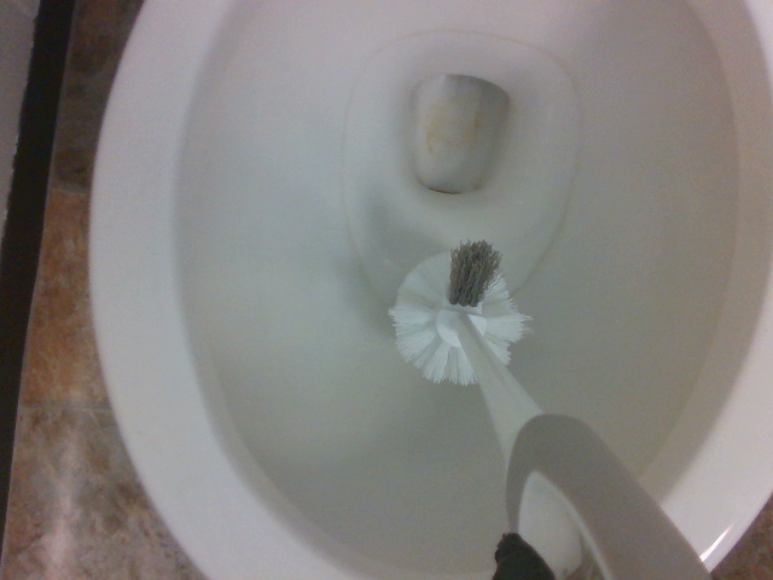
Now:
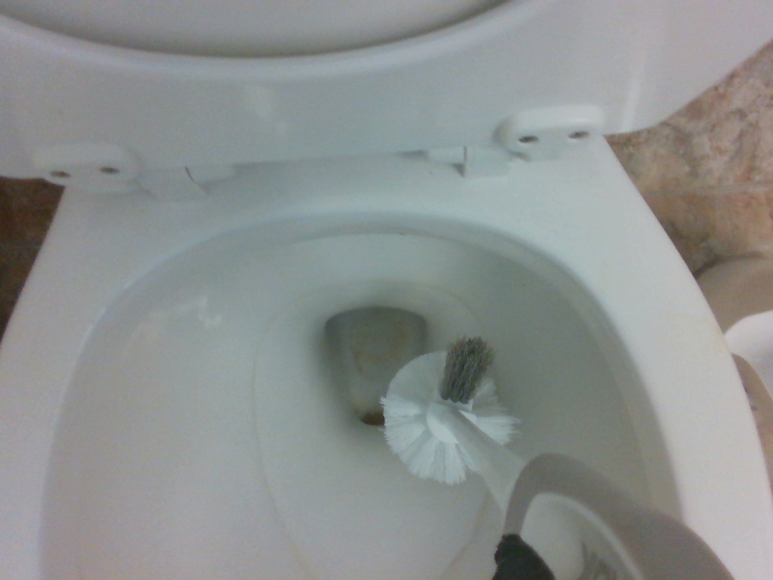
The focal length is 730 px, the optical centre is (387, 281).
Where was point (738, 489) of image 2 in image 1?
out of view
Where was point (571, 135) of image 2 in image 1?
out of view
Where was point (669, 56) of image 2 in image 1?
out of view
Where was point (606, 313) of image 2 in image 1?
[747, 14]
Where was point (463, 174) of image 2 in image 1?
out of view
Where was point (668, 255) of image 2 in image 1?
out of view
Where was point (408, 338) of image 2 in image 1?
[482, 128]
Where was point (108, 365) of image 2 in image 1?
out of view
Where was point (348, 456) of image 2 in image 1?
[417, 207]
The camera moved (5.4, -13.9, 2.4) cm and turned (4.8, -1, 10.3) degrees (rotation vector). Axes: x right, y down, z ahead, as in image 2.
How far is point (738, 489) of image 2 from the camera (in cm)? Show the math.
Same point in image 1: out of view, so can't triangulate
Depth ≈ 31.2 cm
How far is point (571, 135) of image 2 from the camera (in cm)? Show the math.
Same point in image 1: out of view, so can't triangulate
Depth ≈ 29.0 cm
